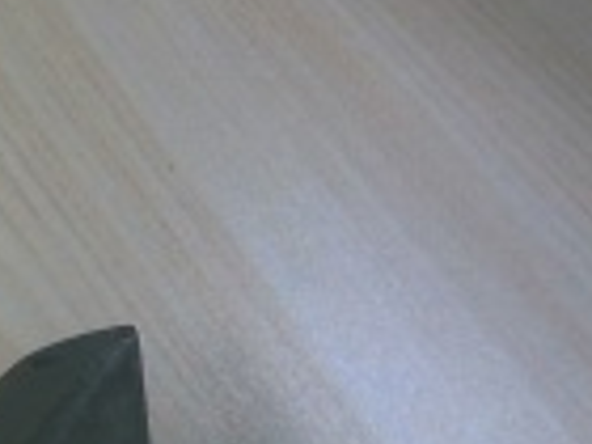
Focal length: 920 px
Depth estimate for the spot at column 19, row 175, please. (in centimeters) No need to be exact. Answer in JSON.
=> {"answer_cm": 13}
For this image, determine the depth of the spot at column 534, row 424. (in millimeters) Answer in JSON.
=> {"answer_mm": 102}
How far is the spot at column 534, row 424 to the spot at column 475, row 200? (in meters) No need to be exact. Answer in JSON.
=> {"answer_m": 0.03}
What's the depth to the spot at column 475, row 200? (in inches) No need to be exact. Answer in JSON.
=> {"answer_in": 5}
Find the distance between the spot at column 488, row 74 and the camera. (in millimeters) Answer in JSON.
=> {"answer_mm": 134}
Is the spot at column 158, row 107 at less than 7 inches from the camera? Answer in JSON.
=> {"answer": true}
